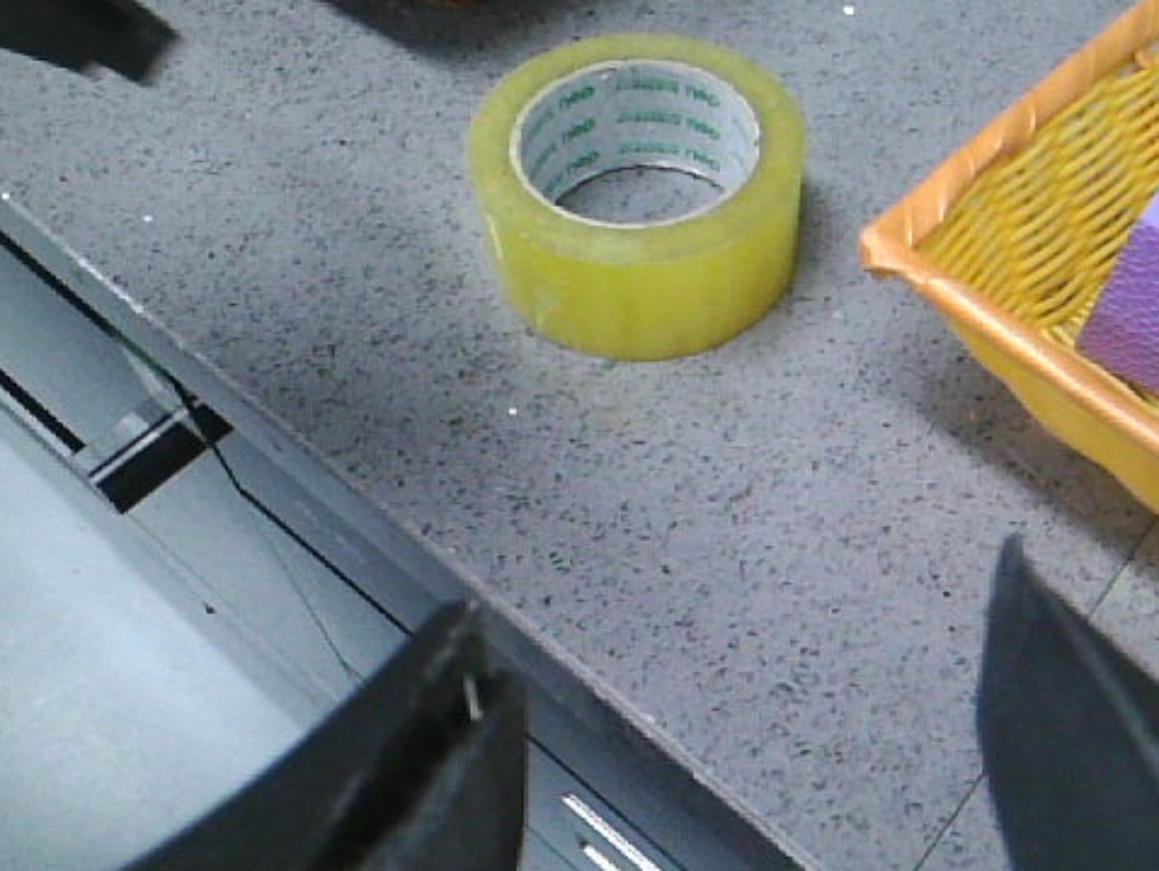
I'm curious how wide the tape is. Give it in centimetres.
10.1 centimetres
